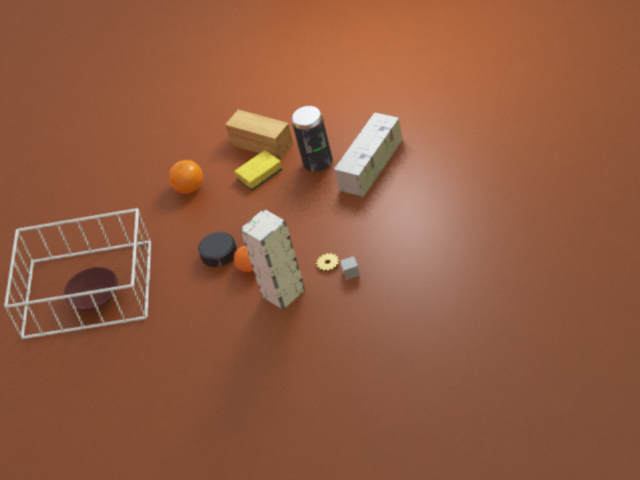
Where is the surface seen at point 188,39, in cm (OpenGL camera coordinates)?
(-35.6, 54.3, -375.7)

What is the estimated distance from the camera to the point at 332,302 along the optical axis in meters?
2.991

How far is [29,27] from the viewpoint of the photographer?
394.0 centimetres

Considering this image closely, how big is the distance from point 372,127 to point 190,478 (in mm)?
978

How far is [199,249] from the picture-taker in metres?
3.132

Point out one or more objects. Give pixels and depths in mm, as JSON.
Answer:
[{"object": "box", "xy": [368, 154], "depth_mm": 3195}, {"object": "bowl", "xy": [91, 283], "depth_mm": 3159}]

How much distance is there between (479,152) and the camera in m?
3.233

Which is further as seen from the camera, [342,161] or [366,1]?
[366,1]

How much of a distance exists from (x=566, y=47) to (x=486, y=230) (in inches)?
25.36

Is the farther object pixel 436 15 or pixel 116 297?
pixel 436 15

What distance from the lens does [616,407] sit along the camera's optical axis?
2665 mm

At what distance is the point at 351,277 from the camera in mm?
3027

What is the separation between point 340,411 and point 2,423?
72.7 centimetres

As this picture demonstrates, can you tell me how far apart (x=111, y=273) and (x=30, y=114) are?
0.721 m

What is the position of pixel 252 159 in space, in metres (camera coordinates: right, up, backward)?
(-0.162, 0.193, -3.320)

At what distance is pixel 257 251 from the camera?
2.901m

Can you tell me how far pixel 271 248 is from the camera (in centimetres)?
288.5

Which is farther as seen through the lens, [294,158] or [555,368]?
[294,158]
